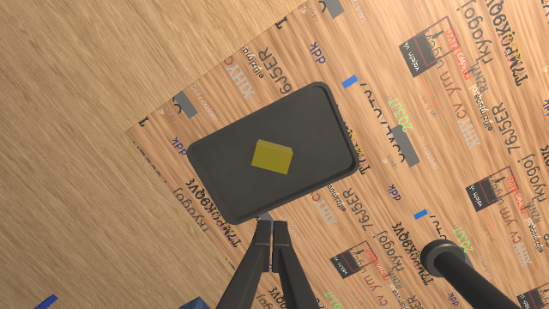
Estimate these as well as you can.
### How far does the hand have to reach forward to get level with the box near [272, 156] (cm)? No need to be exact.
27

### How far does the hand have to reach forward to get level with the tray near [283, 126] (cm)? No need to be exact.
32

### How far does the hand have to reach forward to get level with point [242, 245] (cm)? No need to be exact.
32

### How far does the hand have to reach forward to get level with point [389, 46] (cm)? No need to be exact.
33

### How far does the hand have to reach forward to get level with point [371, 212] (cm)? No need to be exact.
32

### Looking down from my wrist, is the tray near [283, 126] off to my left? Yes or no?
No.

